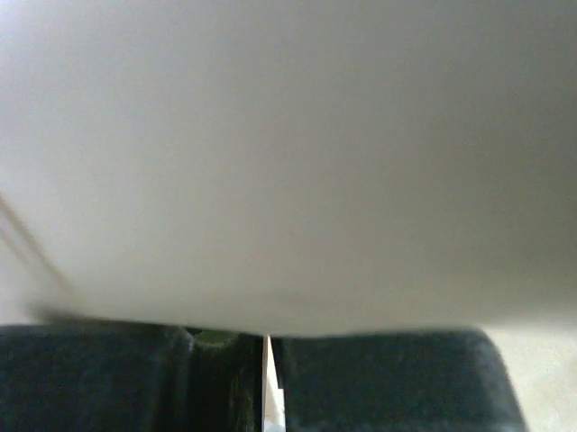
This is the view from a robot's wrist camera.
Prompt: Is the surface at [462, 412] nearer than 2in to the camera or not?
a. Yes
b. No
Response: a.

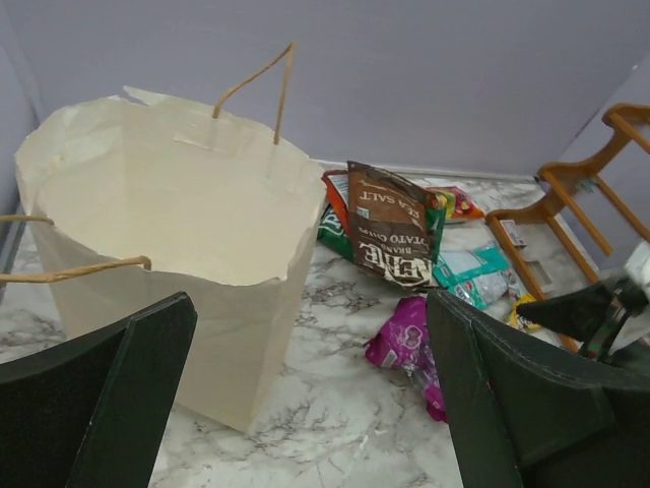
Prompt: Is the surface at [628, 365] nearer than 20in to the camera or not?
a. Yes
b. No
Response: a.

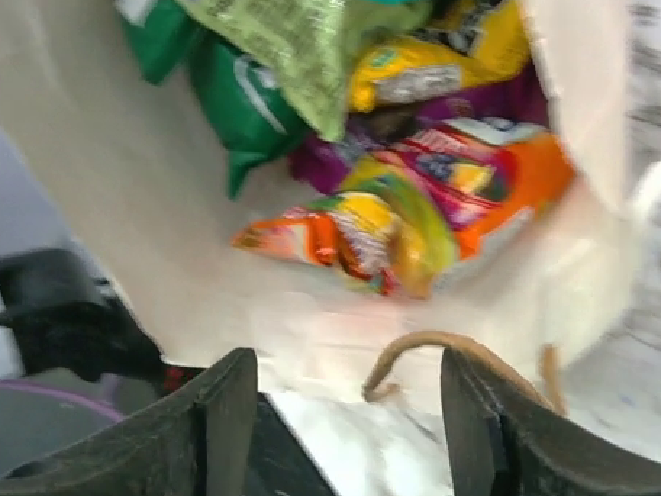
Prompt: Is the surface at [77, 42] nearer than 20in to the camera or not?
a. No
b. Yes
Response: b.

